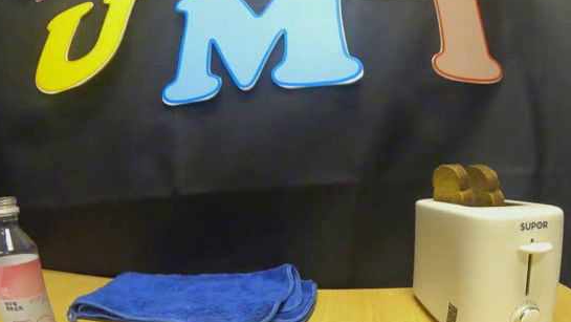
**How far is the surface at <310, 102> from me, looking through this camera? [metres]**
0.543 m

**distance camera the surface at <178, 59>
[metres]**
0.586 m

**Need depth of the surface at <393, 226> from the camera. [metres]**
0.506 m

**Tell me how far into the scene the surface at <418, 91> sits, measured from the camera. [metres]**
0.530 m

**What depth would a depth sensor at the camera report for the surface at <267, 295>? [metres]**
0.415 m

**How far away does the surface at <228, 254> sit from the point where this was shot? [metres]**
0.541 m

**Checking: how far is the surface at <310, 102> from the surface at <267, 295>? [metres]**
0.344 m

**distance camera the surface at <404, 112>
[metres]**
0.526 m

